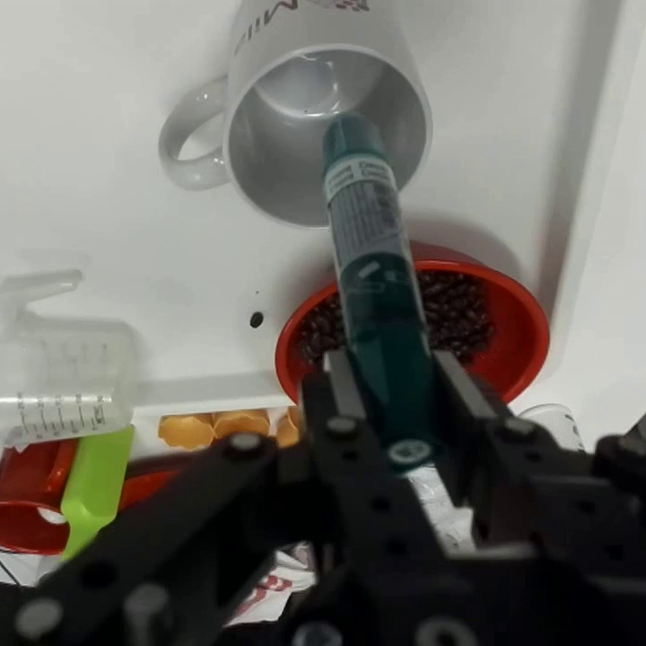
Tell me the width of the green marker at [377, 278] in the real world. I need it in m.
My estimate is 0.020 m.
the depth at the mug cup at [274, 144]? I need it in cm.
About 31.6 cm.
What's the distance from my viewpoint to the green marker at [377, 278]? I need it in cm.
That's 17.0 cm.
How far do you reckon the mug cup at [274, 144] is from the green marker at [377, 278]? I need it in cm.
Around 16.6 cm, point to point.
